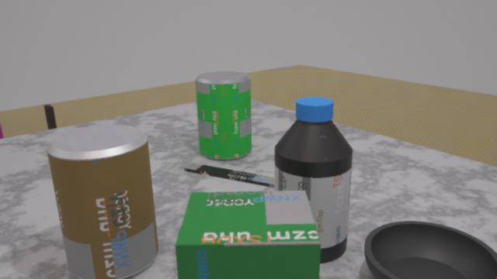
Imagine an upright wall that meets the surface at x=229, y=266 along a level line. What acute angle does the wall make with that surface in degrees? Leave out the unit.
0
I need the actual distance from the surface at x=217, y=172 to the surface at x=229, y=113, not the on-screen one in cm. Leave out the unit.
8
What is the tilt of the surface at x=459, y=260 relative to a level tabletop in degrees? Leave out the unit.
46
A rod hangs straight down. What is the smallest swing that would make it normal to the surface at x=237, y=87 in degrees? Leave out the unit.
90
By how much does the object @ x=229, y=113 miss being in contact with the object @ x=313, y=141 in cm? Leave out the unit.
18
